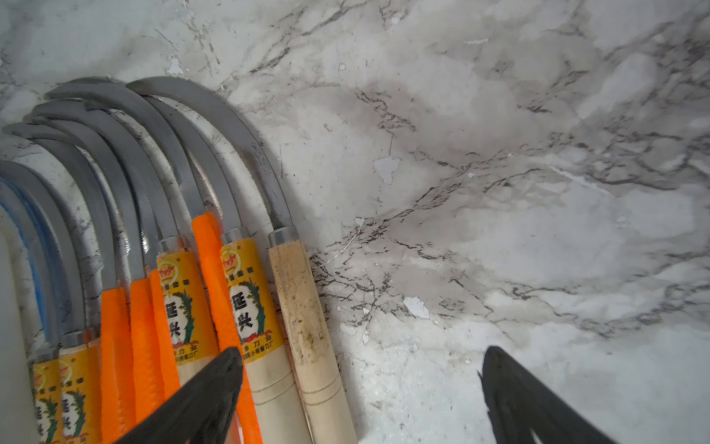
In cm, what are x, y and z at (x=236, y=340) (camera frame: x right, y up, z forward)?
(-7.4, -6.9, 15.8)

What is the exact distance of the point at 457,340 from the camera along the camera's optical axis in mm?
145

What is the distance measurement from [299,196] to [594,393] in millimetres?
193

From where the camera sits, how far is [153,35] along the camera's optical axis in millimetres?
181

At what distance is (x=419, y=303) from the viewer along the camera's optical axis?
149mm

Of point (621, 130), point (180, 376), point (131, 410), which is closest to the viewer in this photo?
point (621, 130)

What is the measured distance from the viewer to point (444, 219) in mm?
145

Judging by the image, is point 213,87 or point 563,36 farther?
point 213,87

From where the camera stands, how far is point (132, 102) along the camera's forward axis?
18.0 cm

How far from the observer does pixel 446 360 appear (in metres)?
0.15

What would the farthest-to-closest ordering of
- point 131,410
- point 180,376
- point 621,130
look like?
point 131,410 → point 180,376 → point 621,130

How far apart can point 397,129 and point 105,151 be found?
0.21 m

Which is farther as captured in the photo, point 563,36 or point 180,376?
point 180,376

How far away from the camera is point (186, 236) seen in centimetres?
18.2

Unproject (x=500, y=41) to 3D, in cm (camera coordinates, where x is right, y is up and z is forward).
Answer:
(8.0, 9.2, 13.6)

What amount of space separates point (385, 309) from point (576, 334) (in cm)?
10.1

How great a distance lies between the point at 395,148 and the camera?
0.489ft

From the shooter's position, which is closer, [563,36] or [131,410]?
[563,36]

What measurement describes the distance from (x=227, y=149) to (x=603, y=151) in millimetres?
221

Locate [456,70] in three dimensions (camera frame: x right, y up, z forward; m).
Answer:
(0.058, 0.080, 0.141)

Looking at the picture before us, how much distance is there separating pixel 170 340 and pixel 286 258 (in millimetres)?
106

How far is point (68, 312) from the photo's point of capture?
0.19 meters

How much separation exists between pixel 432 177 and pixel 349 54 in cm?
8.7
